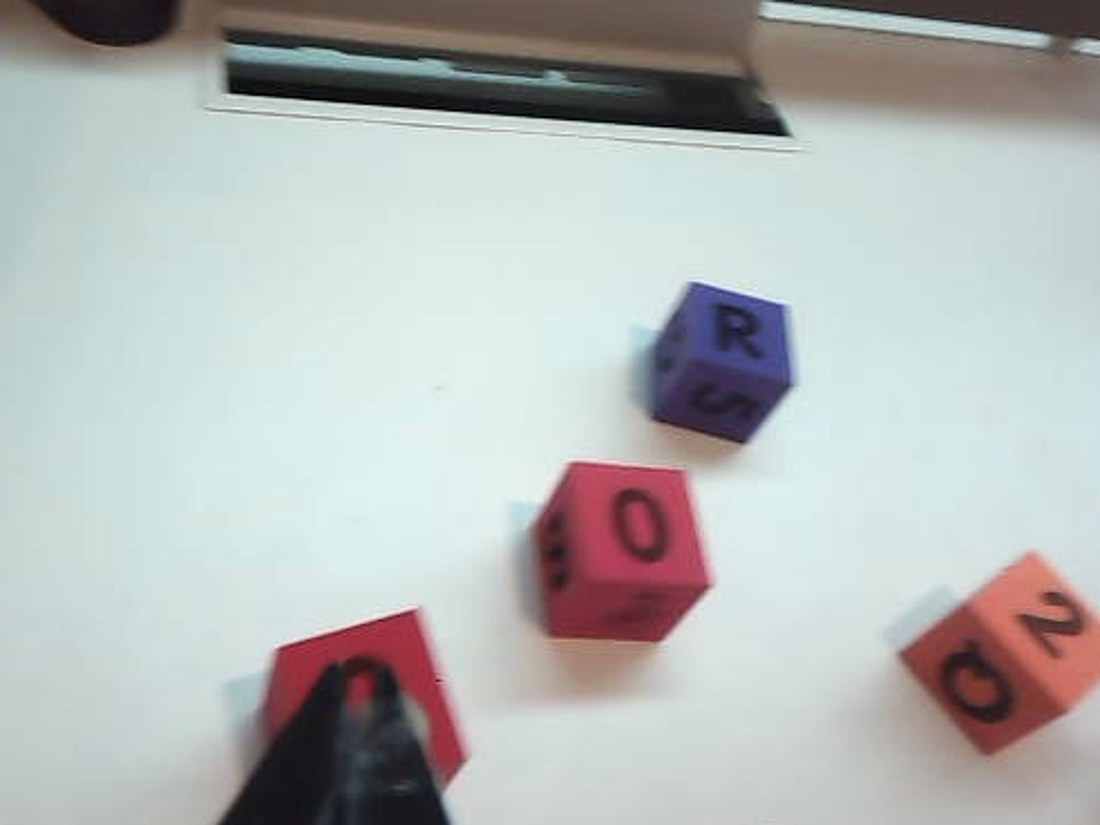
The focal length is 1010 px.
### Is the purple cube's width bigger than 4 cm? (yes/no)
Yes.

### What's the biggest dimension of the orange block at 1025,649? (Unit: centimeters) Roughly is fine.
Judging from the image, the orange block at 1025,649 is about 7 cm long.

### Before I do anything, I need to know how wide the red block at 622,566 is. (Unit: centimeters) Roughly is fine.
The real-world width of the red block at 622,566 is close to 7 cm.

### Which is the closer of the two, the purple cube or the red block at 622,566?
Depth-wise, of the purple cube and the red block at 622,566, the nearer is the red block.

